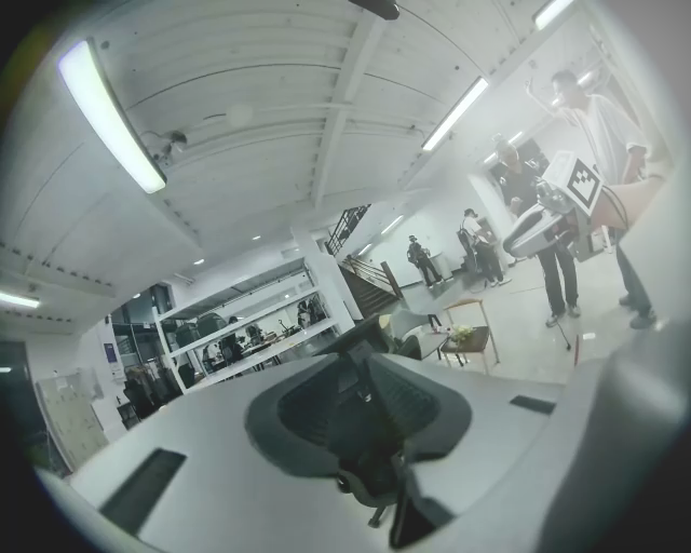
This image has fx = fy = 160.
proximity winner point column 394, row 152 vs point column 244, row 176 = point column 244, row 176
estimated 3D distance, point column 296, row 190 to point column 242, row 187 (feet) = 3
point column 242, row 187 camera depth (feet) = 5
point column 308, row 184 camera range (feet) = 7
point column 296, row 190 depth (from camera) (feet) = 7
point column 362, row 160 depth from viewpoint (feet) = 7
